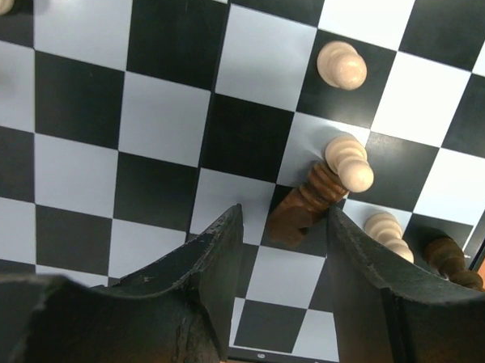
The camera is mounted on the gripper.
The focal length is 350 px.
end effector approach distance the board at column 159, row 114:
2cm.
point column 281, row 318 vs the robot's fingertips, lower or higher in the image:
Lower.
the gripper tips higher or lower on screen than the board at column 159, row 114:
Lower.
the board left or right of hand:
Left.
